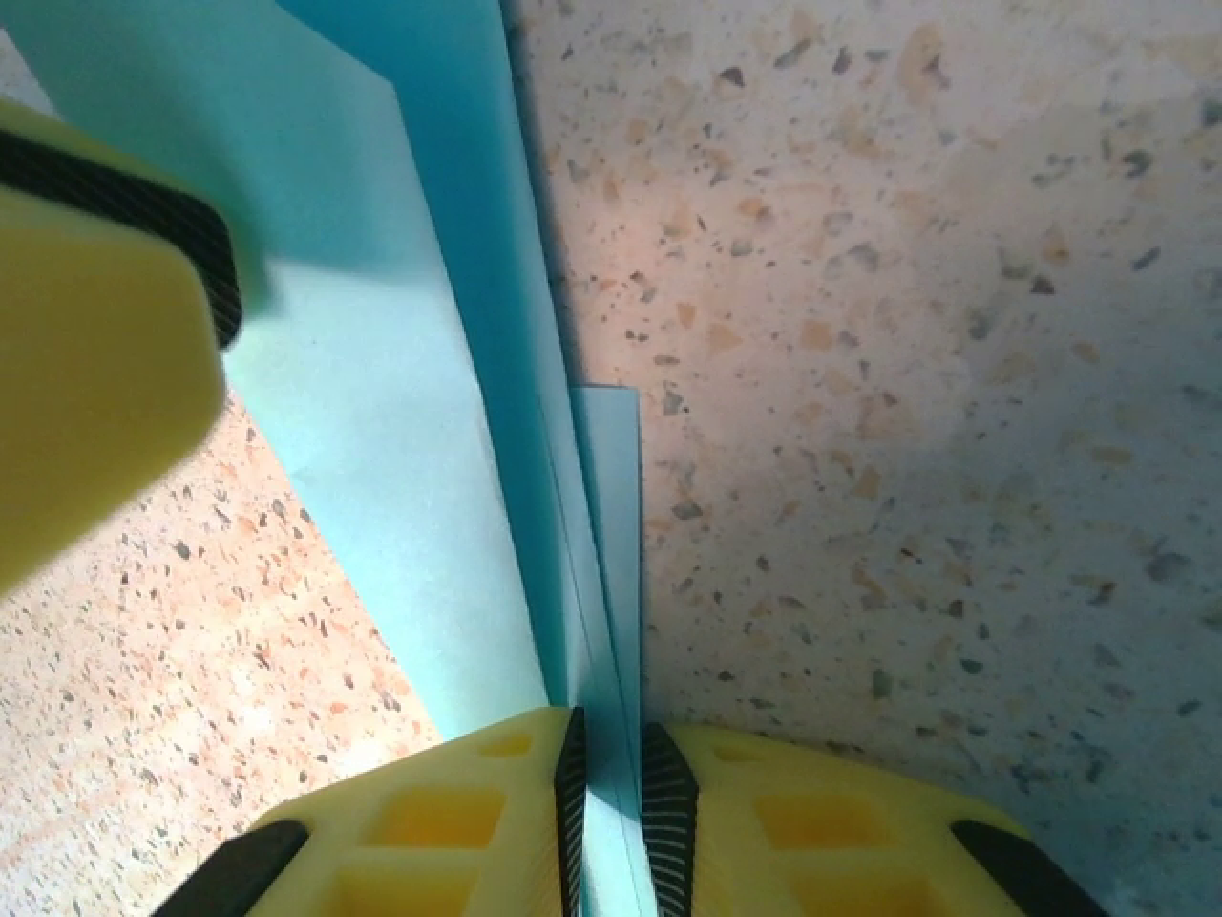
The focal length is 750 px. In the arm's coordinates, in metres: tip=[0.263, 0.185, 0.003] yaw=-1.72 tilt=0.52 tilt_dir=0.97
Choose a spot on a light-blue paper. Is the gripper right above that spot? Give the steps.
Light-blue paper: at (382, 383)
Going straight down, the gripper lands at: (624, 744)
Offset right in the image ≈ -0.029 m
Offset up in the image ≈ 0.045 m
Image right, in the arm's axes = (cos(yaw), sin(yaw)) = (cos(-1.72), sin(-1.72)) = (-0.149, -0.989)
Image up, in the arm's axes = (-sin(yaw), cos(yaw)) = (0.989, -0.149)
Move = offset right × image right + offset up × image up = -0.029 × (-0.149, -0.989) + 0.045 × (0.989, -0.149) = (0.049, 0.022) m
Target = tip + move = (0.263, 0.185) + (0.049, 0.022) = (0.312, 0.207) m
Length of the move = √(0.049² + 0.022²) = 0.054 m
Lined up (within 0.02 m)? 0.054 ≥ 0.02, so no
